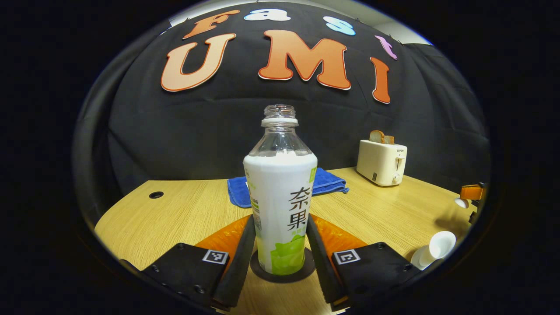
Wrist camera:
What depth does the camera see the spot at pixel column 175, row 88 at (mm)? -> 341 mm
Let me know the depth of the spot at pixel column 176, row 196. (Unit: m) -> 0.325 m
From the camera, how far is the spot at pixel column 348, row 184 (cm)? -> 44.8 cm
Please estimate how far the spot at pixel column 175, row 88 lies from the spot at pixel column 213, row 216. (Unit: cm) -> 50.2 cm
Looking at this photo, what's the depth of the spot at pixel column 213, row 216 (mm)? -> 265 mm
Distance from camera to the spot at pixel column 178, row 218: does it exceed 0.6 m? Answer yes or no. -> no
